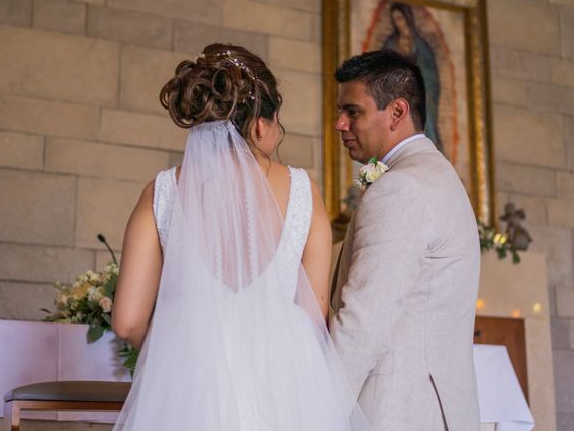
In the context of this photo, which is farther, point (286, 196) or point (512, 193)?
point (512, 193)

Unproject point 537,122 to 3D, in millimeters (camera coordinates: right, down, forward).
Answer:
(2121, -791, 7853)

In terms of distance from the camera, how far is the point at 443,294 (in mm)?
2755

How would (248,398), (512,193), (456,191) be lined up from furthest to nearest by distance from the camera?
(512,193)
(456,191)
(248,398)

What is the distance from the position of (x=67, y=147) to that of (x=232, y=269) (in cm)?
388

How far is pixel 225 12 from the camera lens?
6898 mm

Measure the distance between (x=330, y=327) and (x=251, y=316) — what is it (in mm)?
279

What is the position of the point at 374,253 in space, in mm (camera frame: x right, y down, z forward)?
(253, 110, 2676)

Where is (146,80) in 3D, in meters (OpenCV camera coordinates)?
(-0.99, -0.94, 6.52)

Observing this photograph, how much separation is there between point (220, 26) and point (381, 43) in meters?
1.33

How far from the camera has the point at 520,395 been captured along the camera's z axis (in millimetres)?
4151

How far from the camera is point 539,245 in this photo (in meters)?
7.52

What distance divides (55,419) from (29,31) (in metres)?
3.11

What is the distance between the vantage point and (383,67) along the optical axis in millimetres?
3158

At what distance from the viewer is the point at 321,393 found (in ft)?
8.22

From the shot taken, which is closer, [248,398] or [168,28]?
[248,398]

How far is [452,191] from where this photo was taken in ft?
9.44

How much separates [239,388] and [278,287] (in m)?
0.33

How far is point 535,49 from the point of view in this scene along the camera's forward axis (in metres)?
8.02

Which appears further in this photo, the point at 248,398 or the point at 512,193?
the point at 512,193

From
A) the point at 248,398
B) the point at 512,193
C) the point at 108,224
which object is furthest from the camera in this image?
the point at 512,193

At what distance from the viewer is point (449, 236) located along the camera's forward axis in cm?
280

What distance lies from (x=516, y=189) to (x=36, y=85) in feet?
12.7
